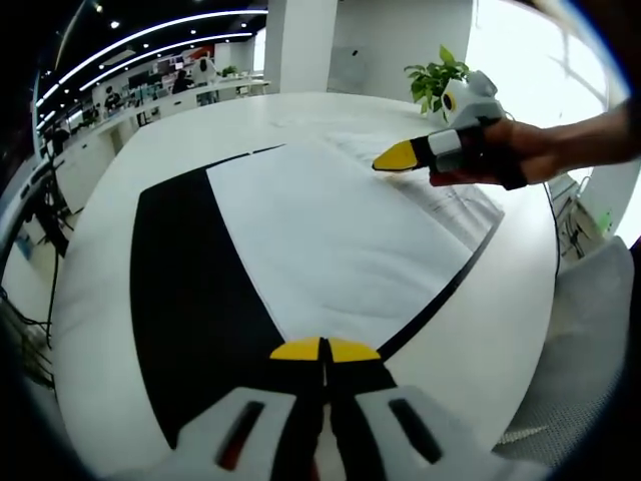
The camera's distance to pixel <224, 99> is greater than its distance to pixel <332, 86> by 0.543 meters.
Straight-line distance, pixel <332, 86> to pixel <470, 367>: 3.928 meters.
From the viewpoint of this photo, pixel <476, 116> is 0.156 meters away.
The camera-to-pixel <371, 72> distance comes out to 2.271 meters.
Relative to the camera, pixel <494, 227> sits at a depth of 0.230 meters.
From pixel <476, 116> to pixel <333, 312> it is 0.246 meters.
